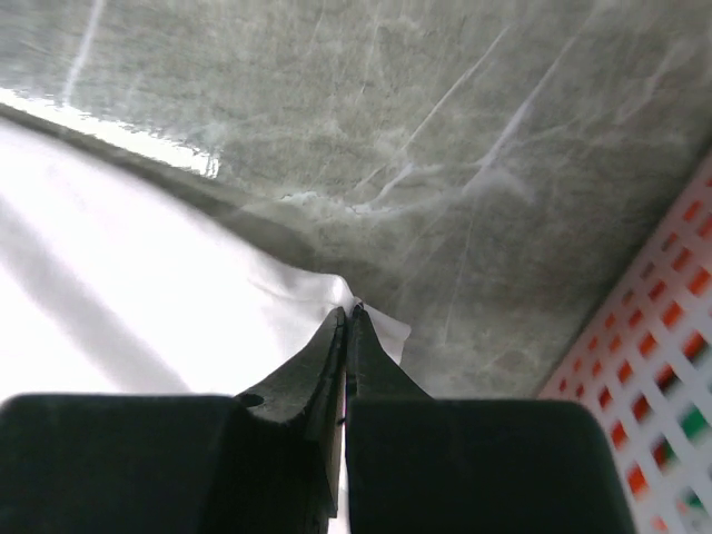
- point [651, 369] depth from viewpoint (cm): 11.0
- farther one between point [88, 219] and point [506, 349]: point [506, 349]
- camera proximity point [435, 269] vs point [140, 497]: point [140, 497]
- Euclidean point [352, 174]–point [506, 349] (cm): 9.8
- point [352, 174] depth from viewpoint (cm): 14.2
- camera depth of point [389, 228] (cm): 15.2
